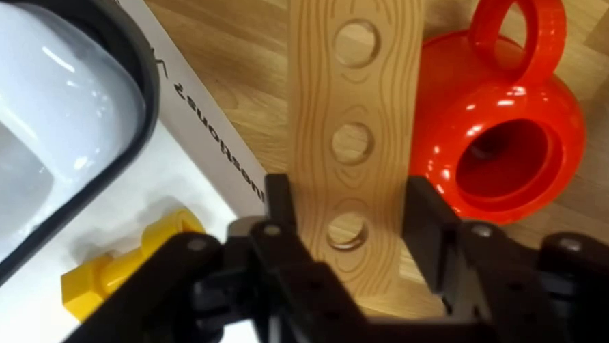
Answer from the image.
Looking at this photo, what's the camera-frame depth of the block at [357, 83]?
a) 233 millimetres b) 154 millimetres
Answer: b
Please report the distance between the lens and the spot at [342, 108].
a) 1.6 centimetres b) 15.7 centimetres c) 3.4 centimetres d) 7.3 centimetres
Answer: b
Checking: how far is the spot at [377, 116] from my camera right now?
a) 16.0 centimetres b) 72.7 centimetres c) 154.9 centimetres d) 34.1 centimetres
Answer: a
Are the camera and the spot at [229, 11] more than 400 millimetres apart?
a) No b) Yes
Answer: a
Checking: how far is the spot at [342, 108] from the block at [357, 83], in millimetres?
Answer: 9 millimetres
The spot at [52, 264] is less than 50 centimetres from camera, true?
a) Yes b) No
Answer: a
